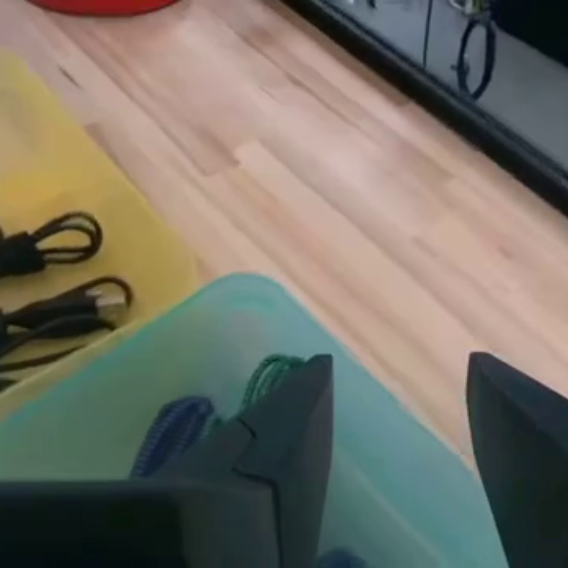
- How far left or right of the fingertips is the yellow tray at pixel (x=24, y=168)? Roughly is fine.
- Left: 20 cm
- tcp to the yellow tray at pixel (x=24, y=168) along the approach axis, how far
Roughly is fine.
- Approximately 20 cm
